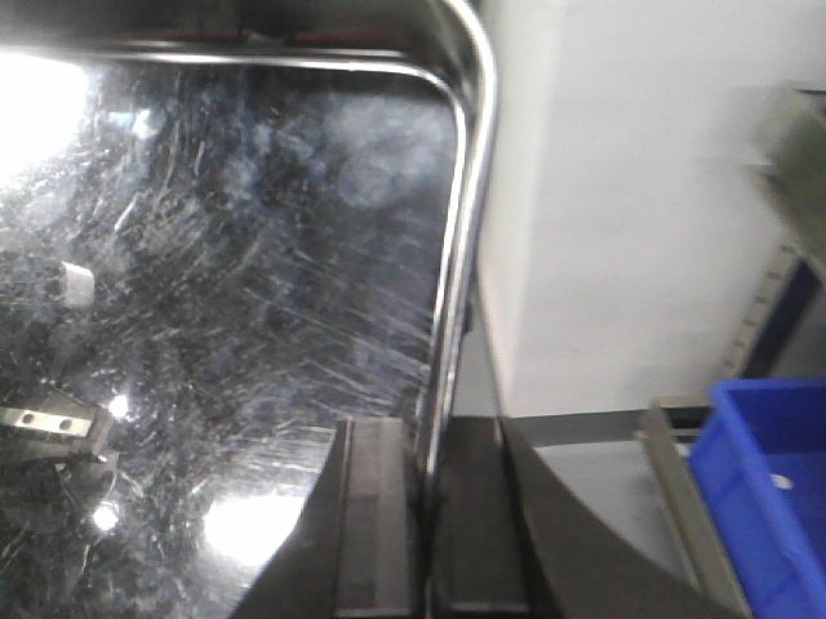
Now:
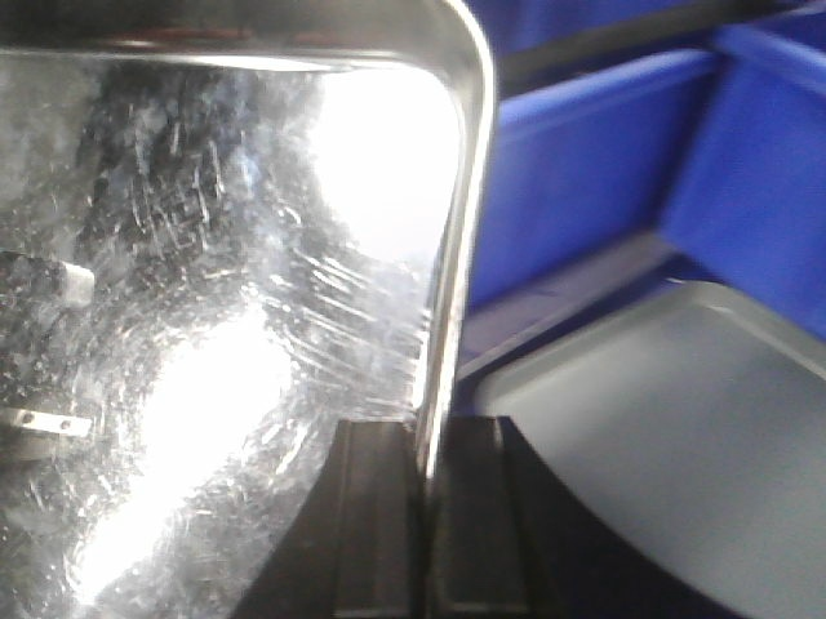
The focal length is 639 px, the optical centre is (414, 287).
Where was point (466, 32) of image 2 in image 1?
[466, 33]
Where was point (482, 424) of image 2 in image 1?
on the gripper
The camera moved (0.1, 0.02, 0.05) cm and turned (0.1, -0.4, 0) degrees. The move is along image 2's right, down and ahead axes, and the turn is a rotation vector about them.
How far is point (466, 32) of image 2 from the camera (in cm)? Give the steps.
Match in image 1: (466, 33)
Lens distortion: small
With the camera's turn undone = (466, 33) rotated by (-0.1, 0.4, 0) degrees = (470, 34)
Disparity in x = 470 − 466 = 4 px, too small to triangulate
Depth ≈ 13.3 cm
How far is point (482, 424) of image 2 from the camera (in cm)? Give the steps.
Match in image 1: it moves with the camera, so can't triangulate
Depth ≈ 10.4 cm
